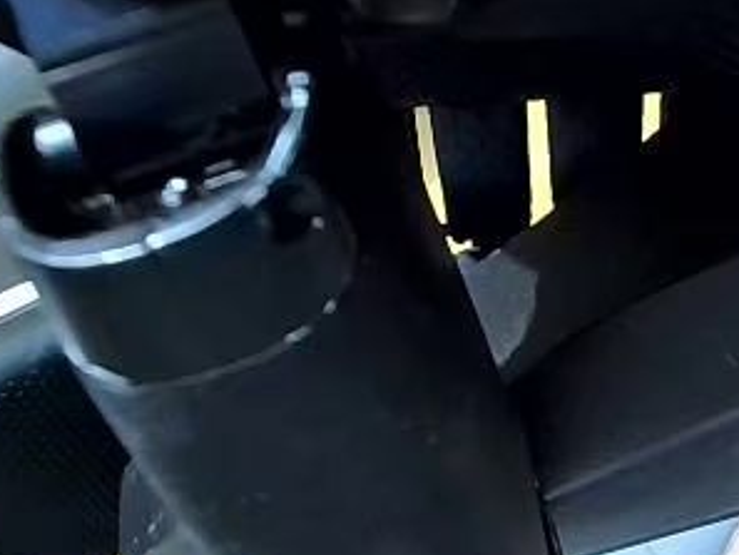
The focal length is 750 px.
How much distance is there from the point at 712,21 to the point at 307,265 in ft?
0.12

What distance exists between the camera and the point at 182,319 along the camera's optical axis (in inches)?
2.18

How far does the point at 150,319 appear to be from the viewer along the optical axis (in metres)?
0.06

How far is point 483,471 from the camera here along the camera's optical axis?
0.07 m

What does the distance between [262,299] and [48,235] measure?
0.01 meters

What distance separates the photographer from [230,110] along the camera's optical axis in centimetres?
5.7

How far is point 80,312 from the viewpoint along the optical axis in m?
0.06

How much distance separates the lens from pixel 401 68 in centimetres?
6.6

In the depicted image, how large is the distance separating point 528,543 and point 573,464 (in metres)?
0.01

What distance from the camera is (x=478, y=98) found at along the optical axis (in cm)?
7.0

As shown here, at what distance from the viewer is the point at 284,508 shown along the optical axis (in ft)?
0.21

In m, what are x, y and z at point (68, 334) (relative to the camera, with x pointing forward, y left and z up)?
(0.058, 0.021, -0.004)

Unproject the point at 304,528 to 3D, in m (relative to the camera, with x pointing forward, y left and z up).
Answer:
(0.064, 0.006, -0.021)

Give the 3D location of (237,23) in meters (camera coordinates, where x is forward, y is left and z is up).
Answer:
(0.056, 0.008, 0.017)

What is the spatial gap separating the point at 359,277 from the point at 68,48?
0.02 metres

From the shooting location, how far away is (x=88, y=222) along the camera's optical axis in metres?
0.06
